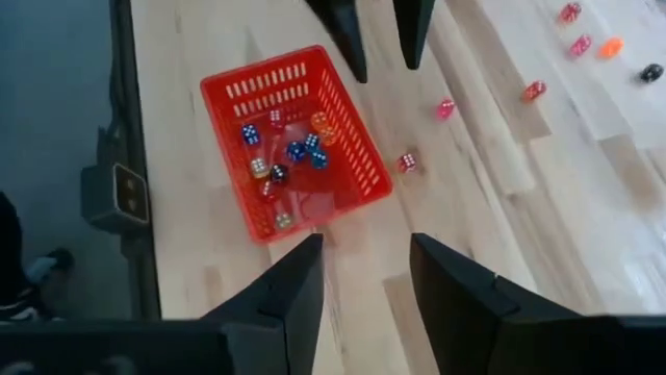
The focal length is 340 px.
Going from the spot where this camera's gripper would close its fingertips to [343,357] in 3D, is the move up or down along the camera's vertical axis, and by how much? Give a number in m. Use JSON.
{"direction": "down", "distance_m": 0.120}

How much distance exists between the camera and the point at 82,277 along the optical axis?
3.336ft

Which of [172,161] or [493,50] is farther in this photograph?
[493,50]

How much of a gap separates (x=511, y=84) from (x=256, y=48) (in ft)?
0.935

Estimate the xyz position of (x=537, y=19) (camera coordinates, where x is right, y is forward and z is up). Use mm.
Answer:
(241, 408, 205)

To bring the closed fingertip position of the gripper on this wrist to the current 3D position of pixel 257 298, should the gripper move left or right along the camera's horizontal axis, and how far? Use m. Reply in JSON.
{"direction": "left", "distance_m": 0.026}

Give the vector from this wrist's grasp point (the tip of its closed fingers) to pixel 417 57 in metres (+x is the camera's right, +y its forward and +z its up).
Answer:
(0.048, 0.145, 0.116)

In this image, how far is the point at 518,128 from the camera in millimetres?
354

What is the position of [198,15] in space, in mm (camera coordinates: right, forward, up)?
(-162, 380, 195)

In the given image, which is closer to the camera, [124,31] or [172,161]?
[172,161]

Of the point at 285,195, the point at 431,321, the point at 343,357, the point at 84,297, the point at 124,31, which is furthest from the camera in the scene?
the point at 84,297

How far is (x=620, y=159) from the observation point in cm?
34.8

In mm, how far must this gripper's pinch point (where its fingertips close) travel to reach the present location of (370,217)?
205

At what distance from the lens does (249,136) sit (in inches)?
12.59

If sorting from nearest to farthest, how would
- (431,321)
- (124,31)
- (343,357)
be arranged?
(431,321) → (343,357) → (124,31)

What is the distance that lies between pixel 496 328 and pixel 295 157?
0.274 meters

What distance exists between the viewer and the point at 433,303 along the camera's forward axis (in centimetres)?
8.5

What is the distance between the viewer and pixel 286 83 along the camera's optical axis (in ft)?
1.058

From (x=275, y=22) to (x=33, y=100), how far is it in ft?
4.287

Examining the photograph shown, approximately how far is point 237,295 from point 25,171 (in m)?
1.464

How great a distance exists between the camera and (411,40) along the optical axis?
9.90 inches

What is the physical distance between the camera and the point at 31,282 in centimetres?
96.8

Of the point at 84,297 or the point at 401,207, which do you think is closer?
the point at 401,207

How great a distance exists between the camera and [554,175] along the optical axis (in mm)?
338

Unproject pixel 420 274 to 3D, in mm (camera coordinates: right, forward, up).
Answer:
(22, 93, -24)

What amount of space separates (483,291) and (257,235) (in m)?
0.200

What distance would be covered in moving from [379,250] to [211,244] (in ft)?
0.487
